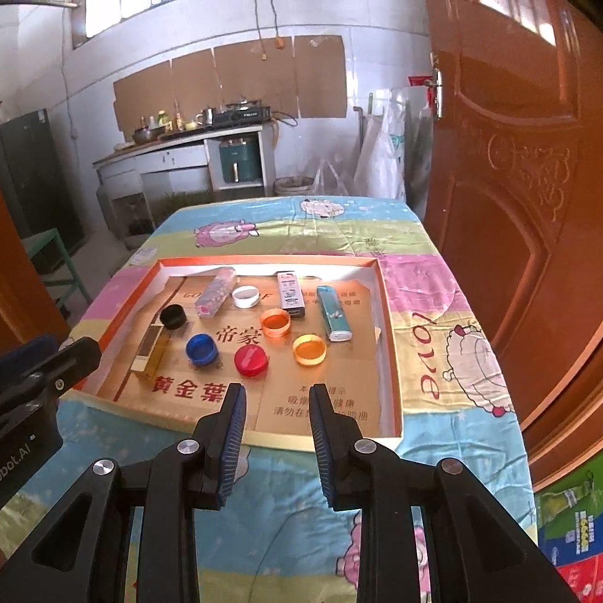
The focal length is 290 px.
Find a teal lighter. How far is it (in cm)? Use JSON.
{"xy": [334, 312], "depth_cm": 28.9}
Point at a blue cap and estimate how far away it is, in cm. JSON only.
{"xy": [202, 348], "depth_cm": 26.9}
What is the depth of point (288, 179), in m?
1.864
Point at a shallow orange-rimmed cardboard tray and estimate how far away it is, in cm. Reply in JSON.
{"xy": [392, 371], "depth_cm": 22.4}
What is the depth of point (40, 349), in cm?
13.2
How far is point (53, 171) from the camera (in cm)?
174.6
